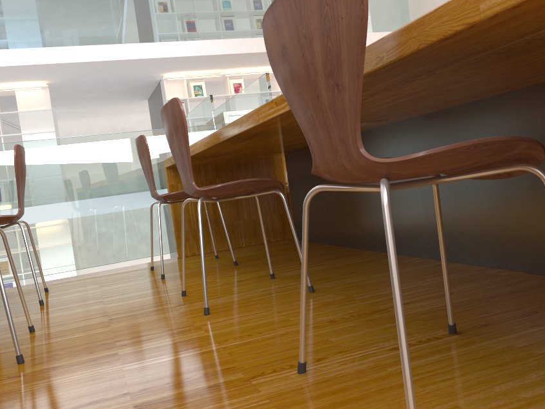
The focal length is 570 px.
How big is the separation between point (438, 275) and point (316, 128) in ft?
3.64

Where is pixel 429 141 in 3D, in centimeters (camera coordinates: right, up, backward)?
(59, 24, -212)

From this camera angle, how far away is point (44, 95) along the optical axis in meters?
8.73

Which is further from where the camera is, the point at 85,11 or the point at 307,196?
the point at 85,11

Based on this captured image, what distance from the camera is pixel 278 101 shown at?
59.4 inches

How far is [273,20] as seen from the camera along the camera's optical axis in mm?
1003

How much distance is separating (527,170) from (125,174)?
9.36ft

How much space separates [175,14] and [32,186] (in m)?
5.68

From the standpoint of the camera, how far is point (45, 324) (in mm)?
2008

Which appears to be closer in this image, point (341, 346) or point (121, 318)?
point (341, 346)

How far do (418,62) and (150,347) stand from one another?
976mm

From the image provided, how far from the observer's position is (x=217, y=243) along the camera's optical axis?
3590mm

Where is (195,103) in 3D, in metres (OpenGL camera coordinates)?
(-1.69, 2.23, -12.59)

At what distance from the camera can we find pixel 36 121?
8.69m

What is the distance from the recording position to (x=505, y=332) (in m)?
1.21

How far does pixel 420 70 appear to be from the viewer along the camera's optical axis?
1.10 m

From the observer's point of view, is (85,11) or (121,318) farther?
(85,11)

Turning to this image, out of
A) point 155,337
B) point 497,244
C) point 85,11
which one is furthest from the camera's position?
point 85,11

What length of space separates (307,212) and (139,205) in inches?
100

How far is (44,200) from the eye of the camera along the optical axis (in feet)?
10.7

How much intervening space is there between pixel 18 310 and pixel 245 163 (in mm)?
1690

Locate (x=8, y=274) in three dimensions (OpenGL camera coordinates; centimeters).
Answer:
(-146, -38, -319)

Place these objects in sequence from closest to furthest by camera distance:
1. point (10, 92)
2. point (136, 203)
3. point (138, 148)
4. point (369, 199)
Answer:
point (369, 199) < point (138, 148) < point (136, 203) < point (10, 92)
